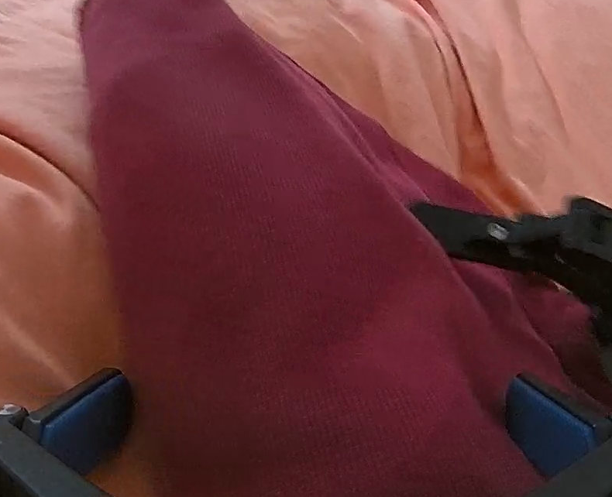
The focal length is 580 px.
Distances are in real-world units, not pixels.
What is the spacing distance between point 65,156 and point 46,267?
0.05 metres

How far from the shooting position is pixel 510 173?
41.0 centimetres

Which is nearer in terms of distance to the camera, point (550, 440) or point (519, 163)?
point (550, 440)

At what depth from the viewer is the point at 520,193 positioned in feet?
1.30

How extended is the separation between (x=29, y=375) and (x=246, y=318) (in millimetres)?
56

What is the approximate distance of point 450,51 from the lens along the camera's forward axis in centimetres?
48.6

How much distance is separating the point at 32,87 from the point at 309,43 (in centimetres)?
21.6

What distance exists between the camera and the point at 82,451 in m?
0.11

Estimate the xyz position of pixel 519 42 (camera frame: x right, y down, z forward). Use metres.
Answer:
(0.223, -0.217, 0.555)

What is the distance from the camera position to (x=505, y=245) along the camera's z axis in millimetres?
199

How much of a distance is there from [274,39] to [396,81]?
0.293 feet

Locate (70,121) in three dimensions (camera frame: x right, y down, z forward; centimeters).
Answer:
(-8.8, -4.7, 20.1)

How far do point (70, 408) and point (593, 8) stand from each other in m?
0.71

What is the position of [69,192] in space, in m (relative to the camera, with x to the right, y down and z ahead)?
(-0.073, -0.017, 0.170)

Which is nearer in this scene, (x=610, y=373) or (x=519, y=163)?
(x=610, y=373)

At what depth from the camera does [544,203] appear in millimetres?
407

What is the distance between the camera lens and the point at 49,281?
147 millimetres

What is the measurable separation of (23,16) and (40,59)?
0.261 ft

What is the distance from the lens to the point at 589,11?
1.955 ft

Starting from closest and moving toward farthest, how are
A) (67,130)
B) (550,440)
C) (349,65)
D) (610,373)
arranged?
(550,440) < (67,130) < (610,373) < (349,65)

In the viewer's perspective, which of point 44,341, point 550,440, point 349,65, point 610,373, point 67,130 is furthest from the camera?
point 349,65

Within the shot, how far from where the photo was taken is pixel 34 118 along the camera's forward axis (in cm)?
19.7
